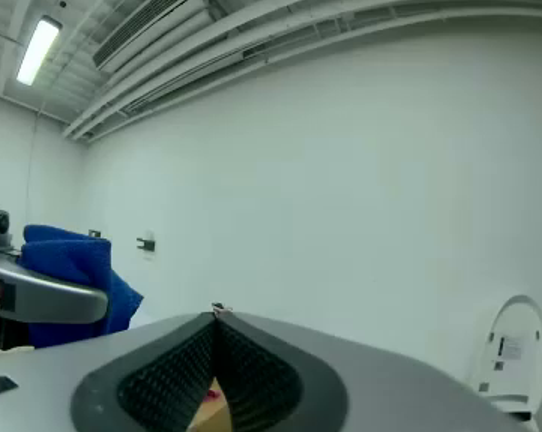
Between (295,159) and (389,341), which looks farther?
(295,159)

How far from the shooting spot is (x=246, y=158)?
1.61 meters

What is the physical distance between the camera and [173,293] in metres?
1.69

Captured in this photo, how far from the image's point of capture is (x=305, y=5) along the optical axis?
137.7cm

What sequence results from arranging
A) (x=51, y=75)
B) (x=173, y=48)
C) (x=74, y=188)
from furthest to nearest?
(x=74, y=188), (x=51, y=75), (x=173, y=48)

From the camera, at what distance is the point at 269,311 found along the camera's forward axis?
4.455 feet

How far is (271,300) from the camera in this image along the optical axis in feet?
4.49

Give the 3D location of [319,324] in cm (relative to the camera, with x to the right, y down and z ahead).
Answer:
(28.4, 60.0, 122.9)

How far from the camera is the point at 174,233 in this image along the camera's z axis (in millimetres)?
1793

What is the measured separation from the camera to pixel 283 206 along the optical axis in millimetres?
1440

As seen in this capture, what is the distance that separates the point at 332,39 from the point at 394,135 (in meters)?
0.77

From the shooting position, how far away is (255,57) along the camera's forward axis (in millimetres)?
1701

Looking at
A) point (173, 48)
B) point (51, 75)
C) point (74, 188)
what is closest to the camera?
point (173, 48)

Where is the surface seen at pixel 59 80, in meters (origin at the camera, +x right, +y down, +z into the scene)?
(-2.769, -1.895, 1.888)

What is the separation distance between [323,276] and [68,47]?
3.25m

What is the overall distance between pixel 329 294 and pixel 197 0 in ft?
6.79

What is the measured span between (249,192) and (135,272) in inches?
56.58

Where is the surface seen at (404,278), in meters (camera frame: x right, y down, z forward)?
(0.682, 0.310, 1.107)

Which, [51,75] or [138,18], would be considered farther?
[51,75]

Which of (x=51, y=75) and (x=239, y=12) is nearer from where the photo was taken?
(x=239, y=12)

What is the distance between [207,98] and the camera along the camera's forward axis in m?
1.91

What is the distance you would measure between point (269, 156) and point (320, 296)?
937mm

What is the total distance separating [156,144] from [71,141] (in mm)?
2439
